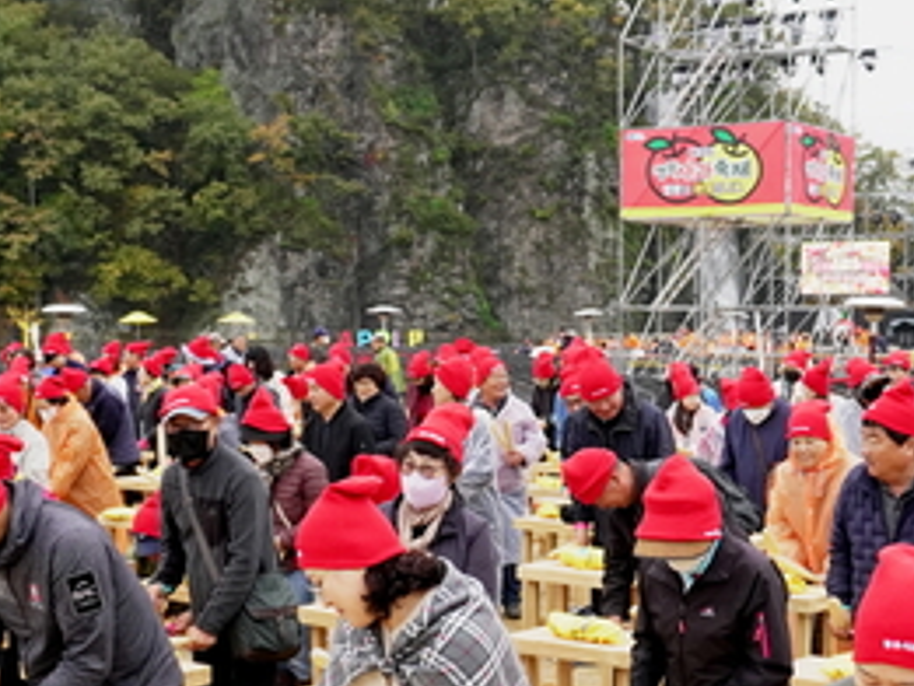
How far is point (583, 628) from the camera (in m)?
6.346
